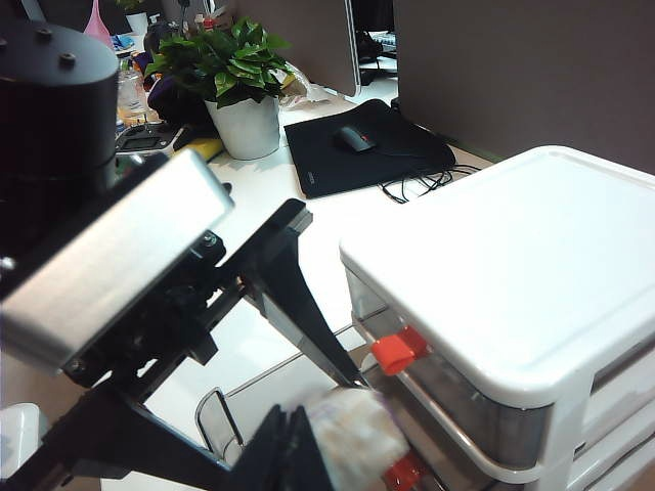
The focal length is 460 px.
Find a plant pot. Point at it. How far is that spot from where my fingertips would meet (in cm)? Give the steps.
Where the fingertips would meet: pixel (289, 425), depth ≈ 9.6 cm
Plant pot: pixel (247, 123), depth ≈ 94.1 cm
Ahead = object depth - fingertip depth = 94.1 - 9.6 = 84.5 cm
Right of the fingertips ≈ -16.5 cm
Down from the fingertips ≈ -28.1 cm
Distance = √(ahead² + right² + down²) = √(84.5² + (-16.5)² + (-28.1)²) = 90.6 cm
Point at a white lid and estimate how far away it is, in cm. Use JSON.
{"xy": [519, 268], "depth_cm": 20.6}
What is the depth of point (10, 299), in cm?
11.1
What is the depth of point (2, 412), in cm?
51.8
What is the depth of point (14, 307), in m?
0.11
